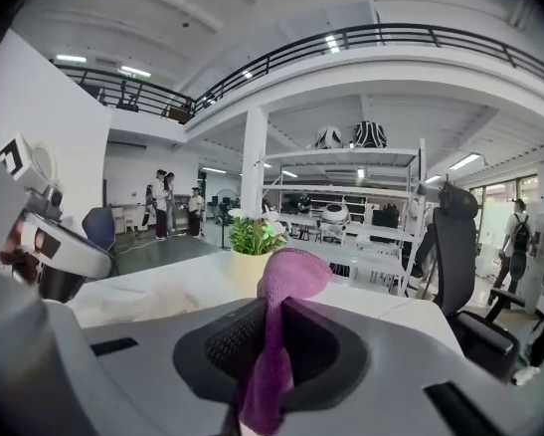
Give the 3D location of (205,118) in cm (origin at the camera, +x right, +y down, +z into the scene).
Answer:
(-142.2, -211.3, 274.5)

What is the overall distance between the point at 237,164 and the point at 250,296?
214.46 inches

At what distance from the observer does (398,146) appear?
102.97 inches

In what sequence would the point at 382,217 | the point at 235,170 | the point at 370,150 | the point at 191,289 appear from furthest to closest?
1. the point at 235,170
2. the point at 382,217
3. the point at 370,150
4. the point at 191,289

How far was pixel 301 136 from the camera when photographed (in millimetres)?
3395

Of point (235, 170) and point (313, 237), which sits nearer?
point (313, 237)

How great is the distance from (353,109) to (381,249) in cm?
223.7

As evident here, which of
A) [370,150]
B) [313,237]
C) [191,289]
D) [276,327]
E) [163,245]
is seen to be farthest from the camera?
[313,237]

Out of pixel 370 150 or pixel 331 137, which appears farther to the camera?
pixel 331 137

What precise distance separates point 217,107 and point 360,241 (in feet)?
11.127

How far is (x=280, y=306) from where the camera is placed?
9.5 cm

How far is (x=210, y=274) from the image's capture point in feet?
1.252

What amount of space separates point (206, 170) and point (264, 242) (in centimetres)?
527.6

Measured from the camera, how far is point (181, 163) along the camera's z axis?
4.178 metres

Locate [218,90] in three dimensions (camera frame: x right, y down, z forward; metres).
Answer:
(-1.246, -2.949, 2.774)

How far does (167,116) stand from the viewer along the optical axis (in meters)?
2.971

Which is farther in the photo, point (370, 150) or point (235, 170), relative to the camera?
point (235, 170)

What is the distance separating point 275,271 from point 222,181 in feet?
18.504

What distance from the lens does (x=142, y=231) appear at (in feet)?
11.486

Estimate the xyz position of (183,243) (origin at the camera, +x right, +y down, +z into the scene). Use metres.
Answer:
(-1.995, 0.560, 3.087)

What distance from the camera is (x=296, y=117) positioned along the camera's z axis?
2578 millimetres

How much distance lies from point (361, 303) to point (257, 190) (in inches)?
80.62

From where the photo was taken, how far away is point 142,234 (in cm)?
329.6
